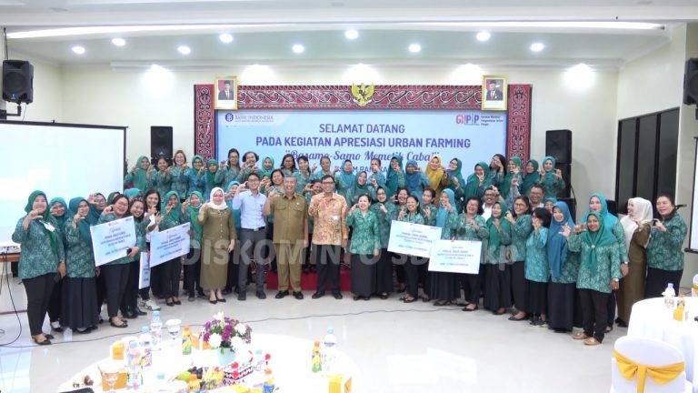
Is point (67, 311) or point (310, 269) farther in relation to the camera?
point (310, 269)

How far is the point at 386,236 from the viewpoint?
5.97 m

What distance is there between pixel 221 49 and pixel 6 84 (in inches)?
118

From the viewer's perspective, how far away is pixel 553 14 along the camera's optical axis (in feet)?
18.0

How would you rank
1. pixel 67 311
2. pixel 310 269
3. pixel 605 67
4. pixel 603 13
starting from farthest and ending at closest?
pixel 605 67 > pixel 310 269 > pixel 603 13 > pixel 67 311

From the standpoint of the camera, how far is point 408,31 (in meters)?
6.71

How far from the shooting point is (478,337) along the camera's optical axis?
4.77 m

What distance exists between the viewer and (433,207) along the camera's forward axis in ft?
19.0

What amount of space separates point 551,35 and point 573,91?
2.14 m

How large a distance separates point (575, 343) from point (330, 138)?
537cm

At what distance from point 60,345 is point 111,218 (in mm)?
1205

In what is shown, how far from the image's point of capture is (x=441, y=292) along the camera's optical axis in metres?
5.77

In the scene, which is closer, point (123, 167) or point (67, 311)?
point (67, 311)

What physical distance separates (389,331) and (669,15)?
181 inches

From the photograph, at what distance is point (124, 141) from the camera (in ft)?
21.7

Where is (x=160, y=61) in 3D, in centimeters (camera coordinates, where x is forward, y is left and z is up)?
(880, 336, 240)

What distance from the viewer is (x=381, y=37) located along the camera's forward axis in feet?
23.1

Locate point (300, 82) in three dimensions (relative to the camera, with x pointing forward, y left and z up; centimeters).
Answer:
(880, 87, 203)

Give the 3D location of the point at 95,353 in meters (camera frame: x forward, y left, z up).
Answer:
(4.27, 2.18, -1.35)

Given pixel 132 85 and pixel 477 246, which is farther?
pixel 132 85

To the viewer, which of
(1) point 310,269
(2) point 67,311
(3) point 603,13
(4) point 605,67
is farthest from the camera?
(4) point 605,67

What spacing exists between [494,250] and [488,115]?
384cm

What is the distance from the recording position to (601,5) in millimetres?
5434
